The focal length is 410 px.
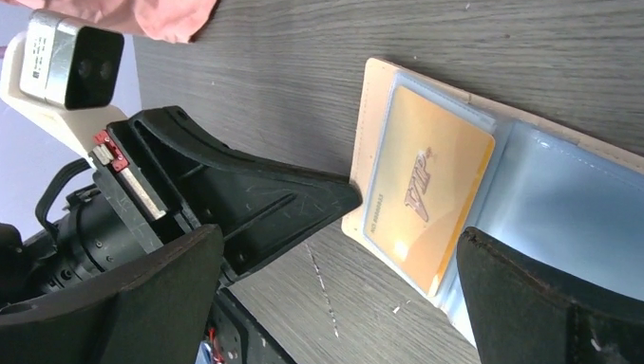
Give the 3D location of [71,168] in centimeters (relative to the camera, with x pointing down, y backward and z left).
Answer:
(-0.7, -20.3, 12.0)

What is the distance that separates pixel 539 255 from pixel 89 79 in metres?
0.221

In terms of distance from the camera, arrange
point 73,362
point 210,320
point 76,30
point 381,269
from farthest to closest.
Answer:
point 210,320 → point 381,269 → point 76,30 → point 73,362

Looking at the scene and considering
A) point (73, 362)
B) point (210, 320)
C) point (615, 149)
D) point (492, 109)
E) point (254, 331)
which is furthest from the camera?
point (210, 320)

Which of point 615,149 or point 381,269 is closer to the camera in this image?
point 615,149

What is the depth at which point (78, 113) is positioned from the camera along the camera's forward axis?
0.210 meters

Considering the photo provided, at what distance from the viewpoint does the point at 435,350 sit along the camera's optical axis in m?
0.209

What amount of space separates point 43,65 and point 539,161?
8.56 inches

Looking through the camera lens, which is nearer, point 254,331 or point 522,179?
point 522,179

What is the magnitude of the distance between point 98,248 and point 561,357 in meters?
0.214

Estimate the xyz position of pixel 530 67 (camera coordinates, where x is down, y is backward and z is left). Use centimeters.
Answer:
(-4.1, -14.3, -7.5)

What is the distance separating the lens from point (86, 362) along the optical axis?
74mm

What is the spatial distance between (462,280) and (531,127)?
60 mm

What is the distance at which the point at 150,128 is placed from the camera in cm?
20.3

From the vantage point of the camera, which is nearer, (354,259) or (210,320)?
(354,259)

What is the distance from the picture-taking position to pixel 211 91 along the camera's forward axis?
0.385 m

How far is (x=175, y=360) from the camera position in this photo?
0.111 m

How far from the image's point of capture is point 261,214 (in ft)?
0.718

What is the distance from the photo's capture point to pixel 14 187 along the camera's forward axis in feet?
1.987

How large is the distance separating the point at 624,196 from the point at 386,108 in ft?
0.331

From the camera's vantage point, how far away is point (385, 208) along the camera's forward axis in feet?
0.663

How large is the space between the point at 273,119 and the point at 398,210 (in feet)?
0.466

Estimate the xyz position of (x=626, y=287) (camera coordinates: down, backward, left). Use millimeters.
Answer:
(33, -122, -95)
